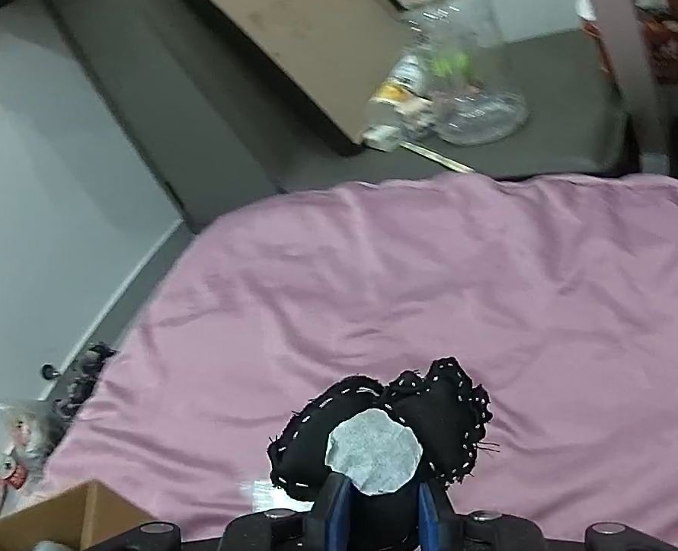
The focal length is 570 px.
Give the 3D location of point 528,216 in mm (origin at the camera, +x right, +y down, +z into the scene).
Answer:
(153, -51, 447)

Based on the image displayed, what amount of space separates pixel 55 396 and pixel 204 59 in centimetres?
103.0

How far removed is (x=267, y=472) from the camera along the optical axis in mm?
394

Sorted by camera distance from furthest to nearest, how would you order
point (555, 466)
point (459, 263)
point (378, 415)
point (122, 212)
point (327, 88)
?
point (122, 212) > point (327, 88) > point (459, 263) > point (555, 466) > point (378, 415)

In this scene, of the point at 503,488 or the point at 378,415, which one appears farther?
the point at 503,488

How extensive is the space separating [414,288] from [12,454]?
50.50 inches

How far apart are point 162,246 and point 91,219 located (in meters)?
0.268

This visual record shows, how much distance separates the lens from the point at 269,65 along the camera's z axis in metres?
0.727

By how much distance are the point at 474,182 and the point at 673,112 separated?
51.2 cm

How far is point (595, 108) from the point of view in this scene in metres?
0.613

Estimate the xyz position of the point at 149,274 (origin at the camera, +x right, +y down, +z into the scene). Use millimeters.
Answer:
(-577, -13, 1675)

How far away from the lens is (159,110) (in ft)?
4.829

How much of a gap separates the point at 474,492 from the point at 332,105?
1.937 feet

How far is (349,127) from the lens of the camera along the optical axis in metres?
0.772

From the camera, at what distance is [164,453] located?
1.496ft

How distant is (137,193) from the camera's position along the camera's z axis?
1.653 m

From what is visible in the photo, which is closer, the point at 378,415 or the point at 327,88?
the point at 378,415

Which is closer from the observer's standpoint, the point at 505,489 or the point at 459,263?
the point at 505,489

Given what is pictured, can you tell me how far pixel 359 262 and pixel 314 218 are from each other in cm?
10.6

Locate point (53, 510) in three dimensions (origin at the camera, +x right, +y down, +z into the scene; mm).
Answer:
(-209, 160, 347)

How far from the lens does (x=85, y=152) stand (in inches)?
58.92

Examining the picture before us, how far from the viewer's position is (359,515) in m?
0.125

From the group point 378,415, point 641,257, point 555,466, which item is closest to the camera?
point 378,415
